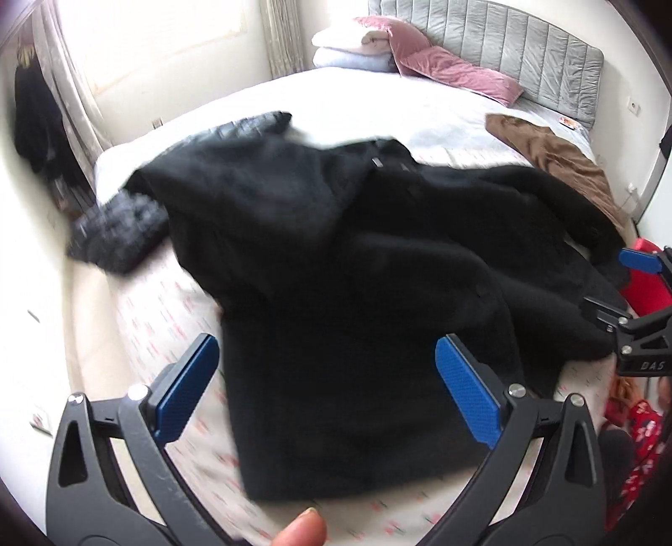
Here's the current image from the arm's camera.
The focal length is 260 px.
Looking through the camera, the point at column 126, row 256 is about 33 cm away.
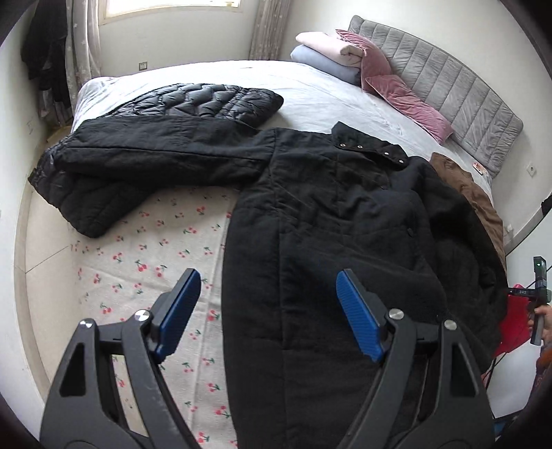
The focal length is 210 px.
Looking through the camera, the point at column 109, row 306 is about 18 cm away.
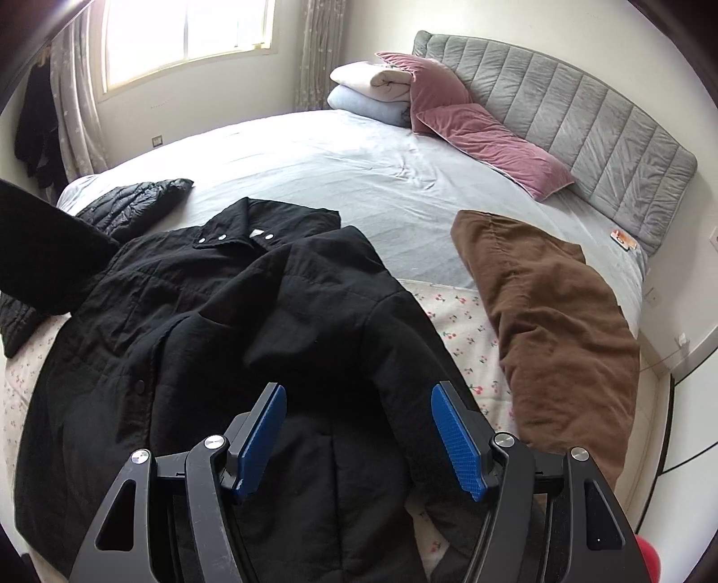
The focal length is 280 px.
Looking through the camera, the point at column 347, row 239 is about 33 cm away.
